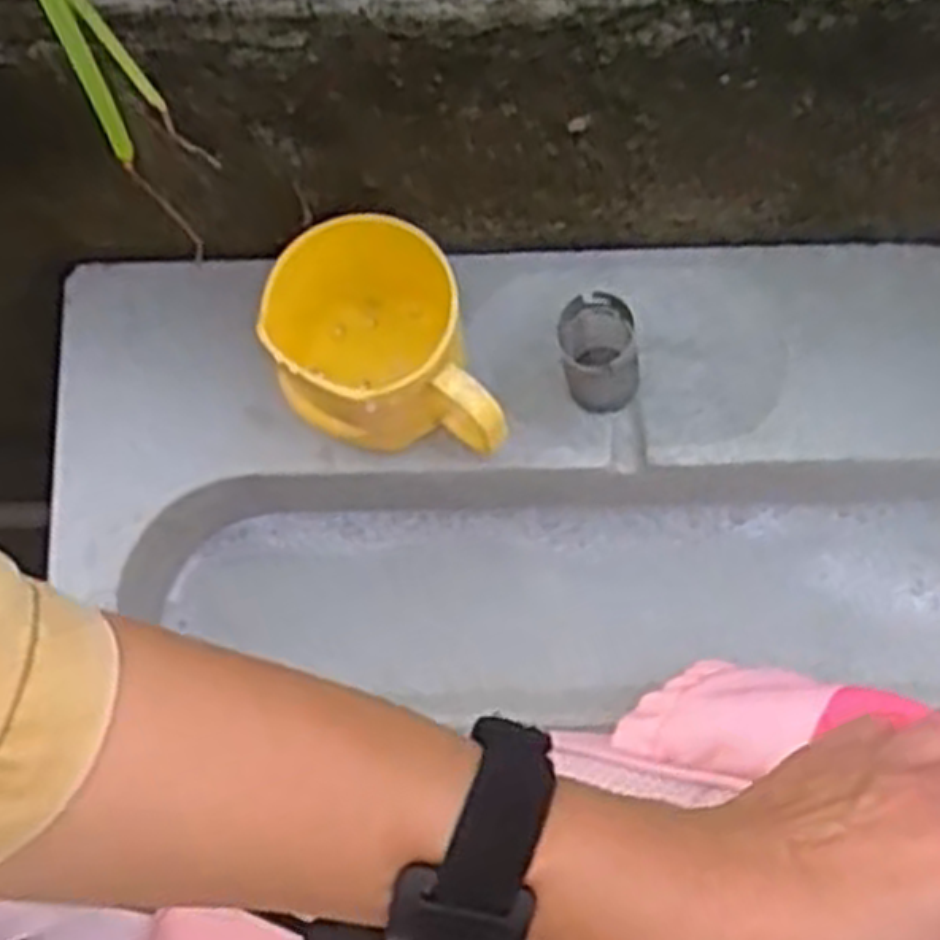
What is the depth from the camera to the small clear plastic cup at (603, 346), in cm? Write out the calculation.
Edges: (592, 292), (607, 415)
Actual span across the line of sight ≈ 5.0 cm
Apparent span = √((607 − 592)² + (415 − 292)²) = 124 px
Focal length ≈ 1240 px
Depth = focal length × actual span / apparent span = 1240 × 5.0 / 124 = 50.0 cm
